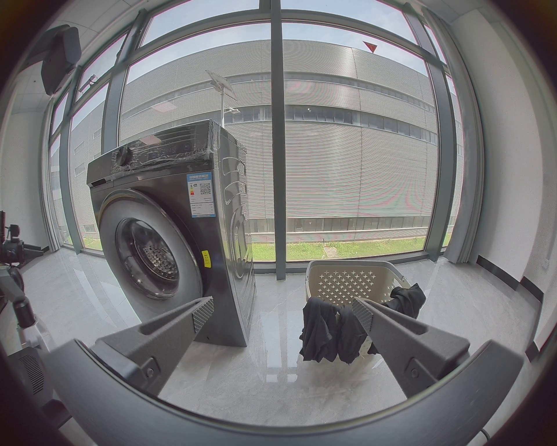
Operator: Depth to the surface at column 341, row 278, please. I need it in centimeters. Round it. Tell me briefly.
Robot: Maybe 62 cm.
Operator: From where the camera stands, is the surface at column 381, row 179 or the surface at column 378, row 294 closer? Tell me briefly.
Robot: The surface at column 378, row 294 is closer to the camera.
Operator: What distance separates the surface at column 378, row 294 from the surface at column 326, row 104 (centimeters)? Round it. Tell me briefly.
Robot: Looks like 114 cm.
Operator: In the actual world, the surface at column 381, row 179 is how far from the surface at column 341, row 239 (centimeters)? Round it. Tell me briefly.
Robot: Looks like 55 cm.
